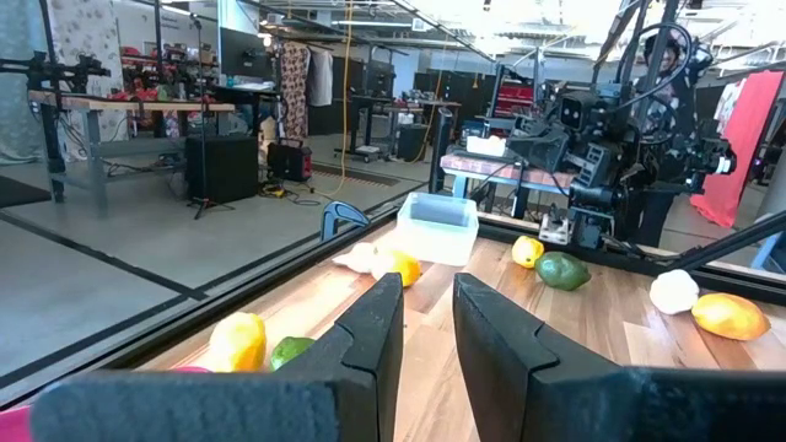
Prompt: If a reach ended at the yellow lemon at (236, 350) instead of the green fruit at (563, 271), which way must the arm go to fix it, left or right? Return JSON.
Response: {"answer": "right"}

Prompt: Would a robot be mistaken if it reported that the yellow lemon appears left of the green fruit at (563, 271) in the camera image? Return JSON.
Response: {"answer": "no"}

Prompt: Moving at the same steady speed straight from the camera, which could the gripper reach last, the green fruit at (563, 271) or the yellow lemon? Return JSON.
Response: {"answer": "the green fruit"}

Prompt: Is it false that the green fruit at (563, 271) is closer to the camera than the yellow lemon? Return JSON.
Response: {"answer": "yes"}

